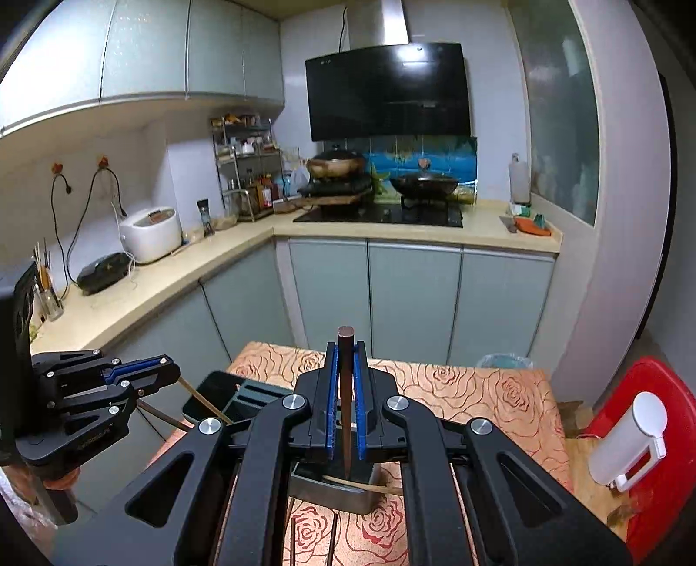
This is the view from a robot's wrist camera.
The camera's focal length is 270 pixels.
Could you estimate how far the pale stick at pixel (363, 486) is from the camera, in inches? About 7.5 in from the camera.
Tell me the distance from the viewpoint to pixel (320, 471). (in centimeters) Close to 23.3 cm.
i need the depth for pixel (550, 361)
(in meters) It's about 0.732 m away.
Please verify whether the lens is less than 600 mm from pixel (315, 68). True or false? false
